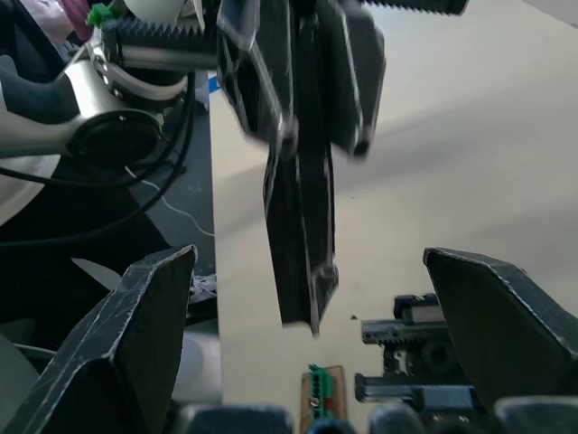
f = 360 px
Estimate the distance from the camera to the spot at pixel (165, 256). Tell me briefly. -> 3.4 inches from the camera.
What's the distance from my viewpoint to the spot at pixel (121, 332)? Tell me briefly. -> 2.4 inches from the camera.
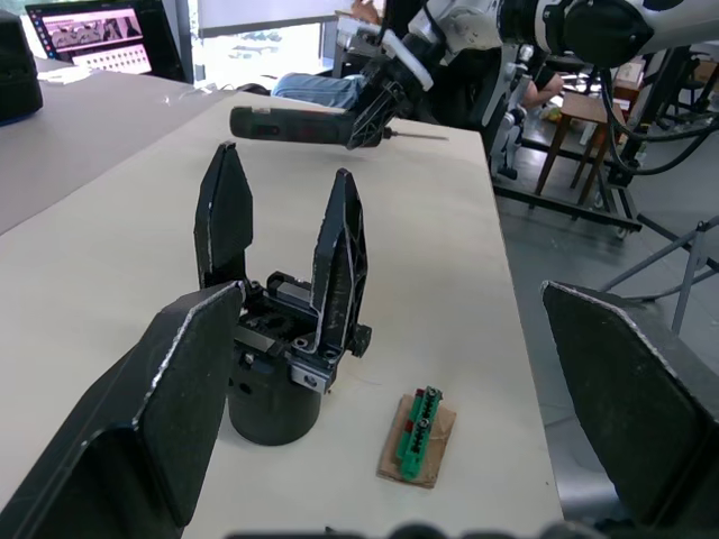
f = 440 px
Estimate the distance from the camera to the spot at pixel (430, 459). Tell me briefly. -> 8.6 inches from the camera.
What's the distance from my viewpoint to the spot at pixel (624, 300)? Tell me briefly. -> 3.3 inches from the camera.
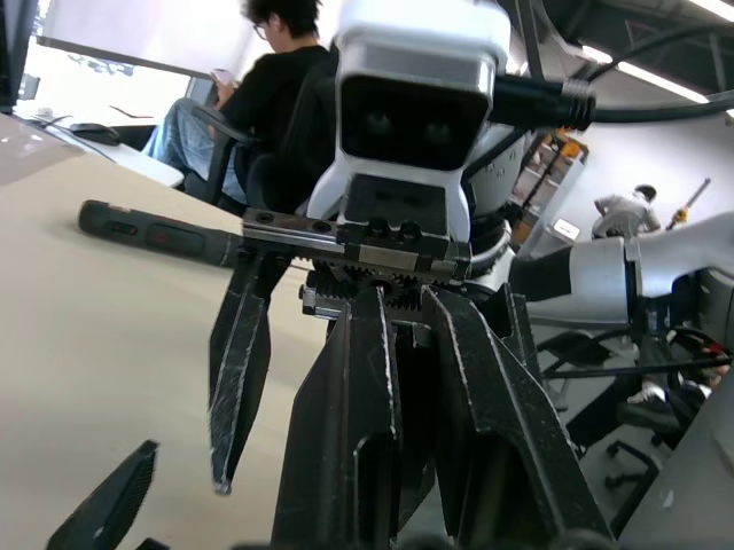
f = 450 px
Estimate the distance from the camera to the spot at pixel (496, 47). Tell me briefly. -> 4.4 inches from the camera.
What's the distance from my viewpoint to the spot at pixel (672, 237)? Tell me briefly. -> 11.9 inches from the camera.
